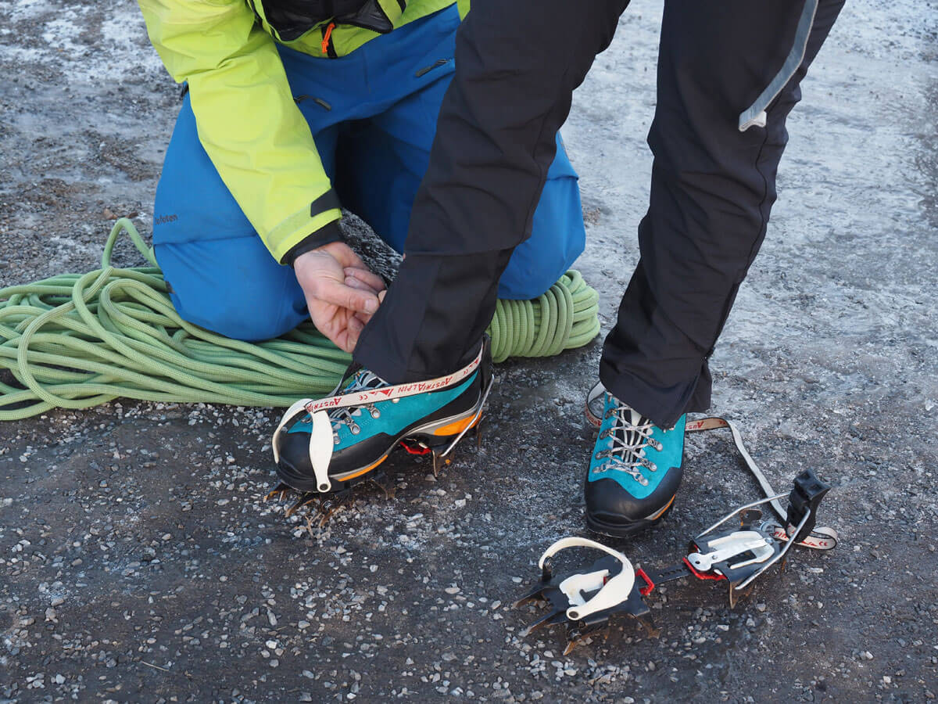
Q1. What is the depth value of the spot at column 259, row 59 in m?
A1. 1.61 m.

Q2. What is the depth value of the mountaineering boot at pixel column 376, row 424 in m?
A2. 1.50 m.

Q3. What is the depth value of the spot at column 634, row 198 in m?
A3. 2.21 m.

Q4. What is the depth value of the spot at column 409, row 116 in m?
A4. 1.76 m.

Q5. What is the depth value of the spot at column 409, row 479 in m?
A5. 1.56 m.

Q6. How much is the distance from the spot at column 409, row 116 to the mountaineering boot at pixel column 376, row 424 in m?
A6. 0.48 m.

Q7. Based on this photo, what's the distance between the spot at column 259, row 59 and the spot at column 634, row 198 in m?
A7. 0.81 m.

